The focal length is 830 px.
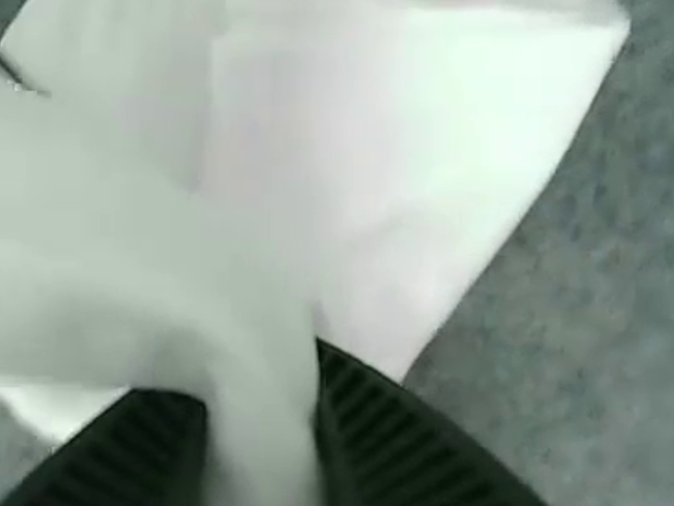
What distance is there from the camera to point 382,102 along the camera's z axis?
21.2 centimetres

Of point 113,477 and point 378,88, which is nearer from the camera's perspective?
point 113,477

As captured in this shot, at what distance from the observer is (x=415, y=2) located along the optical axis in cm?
20.6

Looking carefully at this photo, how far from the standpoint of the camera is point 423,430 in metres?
0.117

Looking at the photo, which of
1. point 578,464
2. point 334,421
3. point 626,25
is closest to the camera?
point 334,421

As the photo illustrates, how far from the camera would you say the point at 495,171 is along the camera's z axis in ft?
0.703

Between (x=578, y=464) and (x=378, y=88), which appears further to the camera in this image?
(x=578, y=464)

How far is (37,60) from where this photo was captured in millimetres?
214

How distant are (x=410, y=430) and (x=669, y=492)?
0.150 m

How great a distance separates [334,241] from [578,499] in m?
0.100

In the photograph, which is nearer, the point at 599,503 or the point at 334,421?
the point at 334,421

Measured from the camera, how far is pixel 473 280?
225 mm

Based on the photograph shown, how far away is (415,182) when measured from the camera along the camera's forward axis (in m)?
0.216

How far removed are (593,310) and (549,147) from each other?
1.86 inches

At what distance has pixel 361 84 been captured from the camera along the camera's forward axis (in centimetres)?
21.1

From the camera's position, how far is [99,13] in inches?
8.31

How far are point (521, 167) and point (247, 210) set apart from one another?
72 millimetres

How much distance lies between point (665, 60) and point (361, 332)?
0.345ft

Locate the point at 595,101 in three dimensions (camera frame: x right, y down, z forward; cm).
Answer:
(6.7, -3.9, 21.7)

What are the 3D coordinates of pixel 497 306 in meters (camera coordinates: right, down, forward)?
(0.043, 0.014, 0.229)

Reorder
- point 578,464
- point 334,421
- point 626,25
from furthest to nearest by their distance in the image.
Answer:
point 578,464 → point 626,25 → point 334,421

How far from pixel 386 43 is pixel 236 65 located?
0.127 feet

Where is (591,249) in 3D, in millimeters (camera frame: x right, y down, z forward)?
(68, -1, 225)
